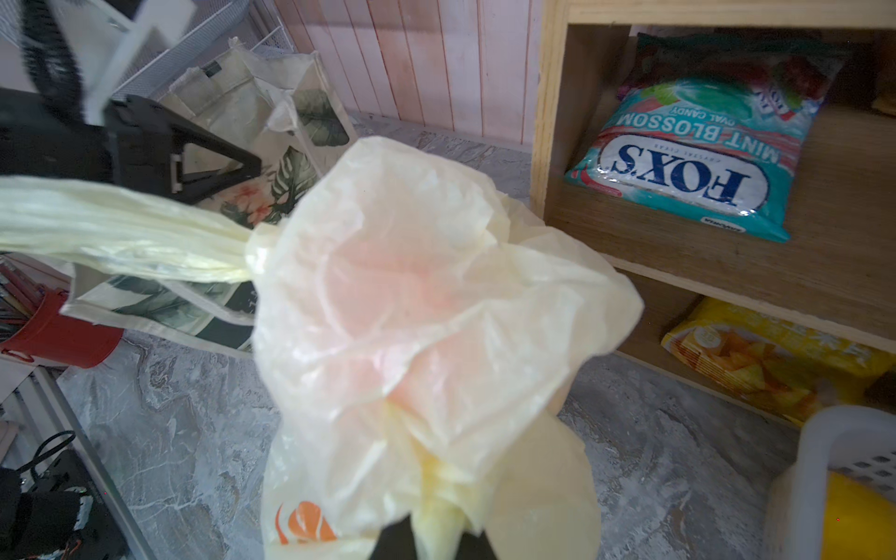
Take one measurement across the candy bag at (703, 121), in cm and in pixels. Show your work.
Physical size ≈ 14.2 cm
Endpoints: (675, 213), (731, 35)
Size in pixels = sqrt((731 - 675)^2 + (213 - 35)^2) = 187 px
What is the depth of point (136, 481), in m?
0.42
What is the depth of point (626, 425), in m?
0.32
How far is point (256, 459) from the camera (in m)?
0.39
